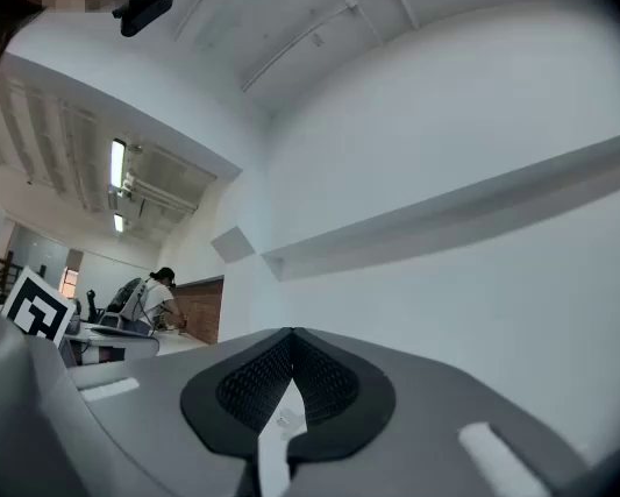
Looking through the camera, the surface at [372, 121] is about 74 centimeters away.
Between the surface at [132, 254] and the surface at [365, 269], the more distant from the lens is the surface at [132, 254].
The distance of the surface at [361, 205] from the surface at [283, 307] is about 72 centimeters.
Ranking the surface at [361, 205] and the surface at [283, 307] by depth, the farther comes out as the surface at [283, 307].
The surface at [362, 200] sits 68 centimeters from the camera.
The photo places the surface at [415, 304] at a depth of 60 centimeters.
